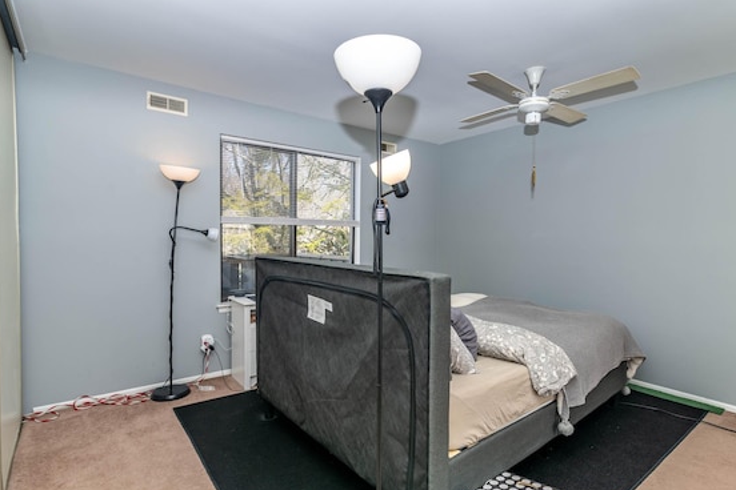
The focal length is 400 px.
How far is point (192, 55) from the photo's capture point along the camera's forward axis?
2.70 m

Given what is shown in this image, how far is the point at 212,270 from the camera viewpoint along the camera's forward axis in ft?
11.3

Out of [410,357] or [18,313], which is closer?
[410,357]

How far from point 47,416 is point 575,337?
352 cm

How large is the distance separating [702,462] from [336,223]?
3408mm

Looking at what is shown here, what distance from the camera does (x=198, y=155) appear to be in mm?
3356

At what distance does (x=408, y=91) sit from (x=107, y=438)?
3.26 m

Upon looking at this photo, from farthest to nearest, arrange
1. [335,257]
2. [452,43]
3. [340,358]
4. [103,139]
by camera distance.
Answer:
[335,257], [103,139], [452,43], [340,358]

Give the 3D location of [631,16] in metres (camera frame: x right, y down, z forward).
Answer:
(1.46, -1.26, 2.17)

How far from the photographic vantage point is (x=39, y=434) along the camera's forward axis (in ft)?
8.12

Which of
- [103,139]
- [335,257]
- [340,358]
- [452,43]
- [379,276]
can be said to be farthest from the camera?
[335,257]

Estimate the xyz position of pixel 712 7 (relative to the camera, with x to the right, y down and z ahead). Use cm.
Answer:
(182, -126, 207)

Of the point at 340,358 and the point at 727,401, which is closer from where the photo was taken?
the point at 340,358

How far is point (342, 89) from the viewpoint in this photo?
130 inches

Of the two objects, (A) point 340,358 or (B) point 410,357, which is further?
(A) point 340,358

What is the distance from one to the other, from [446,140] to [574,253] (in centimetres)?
208

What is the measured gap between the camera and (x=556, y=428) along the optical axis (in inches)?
86.1

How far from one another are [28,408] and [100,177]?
5.42ft

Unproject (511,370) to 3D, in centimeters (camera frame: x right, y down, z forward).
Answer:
(73, 64, 199)

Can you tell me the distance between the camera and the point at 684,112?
10.2 ft

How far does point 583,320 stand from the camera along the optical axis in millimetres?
2809

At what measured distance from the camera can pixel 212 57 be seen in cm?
274

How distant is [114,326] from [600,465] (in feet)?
11.1
